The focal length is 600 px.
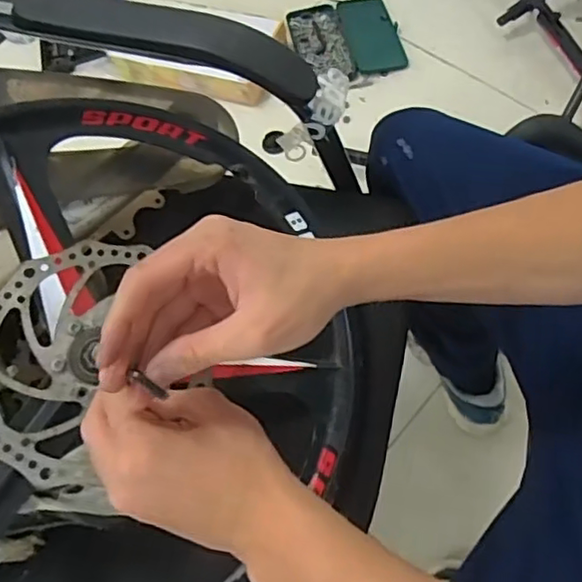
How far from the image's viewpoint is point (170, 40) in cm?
47.9

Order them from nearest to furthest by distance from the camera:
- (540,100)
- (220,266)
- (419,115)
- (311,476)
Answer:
(220,266), (311,476), (419,115), (540,100)

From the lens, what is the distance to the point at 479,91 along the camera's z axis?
3.983 feet

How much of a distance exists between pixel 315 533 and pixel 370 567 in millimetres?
31

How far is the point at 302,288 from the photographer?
33.1cm

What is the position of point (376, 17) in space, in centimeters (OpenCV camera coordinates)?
(20.3, -65.6, 133.1)

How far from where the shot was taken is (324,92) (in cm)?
52.5

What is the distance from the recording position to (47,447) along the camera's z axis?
1.364ft

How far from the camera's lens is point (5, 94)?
0.528m

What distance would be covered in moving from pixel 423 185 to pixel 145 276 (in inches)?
13.70

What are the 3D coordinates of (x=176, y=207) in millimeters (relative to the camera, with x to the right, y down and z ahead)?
(-125, -97, 678)

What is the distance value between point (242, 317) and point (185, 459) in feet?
0.271

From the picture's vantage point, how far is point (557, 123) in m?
1.059

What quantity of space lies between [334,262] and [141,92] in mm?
346

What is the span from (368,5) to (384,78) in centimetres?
23.3

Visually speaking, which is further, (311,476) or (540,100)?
(540,100)

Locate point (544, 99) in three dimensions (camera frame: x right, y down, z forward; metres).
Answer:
(0.575, -0.432, 1.257)

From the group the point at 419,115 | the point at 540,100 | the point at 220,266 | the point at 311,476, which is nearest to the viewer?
the point at 220,266

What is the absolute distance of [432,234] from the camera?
35.1 cm

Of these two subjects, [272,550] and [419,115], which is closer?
[272,550]

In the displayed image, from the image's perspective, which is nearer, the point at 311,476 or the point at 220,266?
the point at 220,266

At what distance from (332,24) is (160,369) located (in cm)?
120.2

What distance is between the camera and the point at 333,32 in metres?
1.314
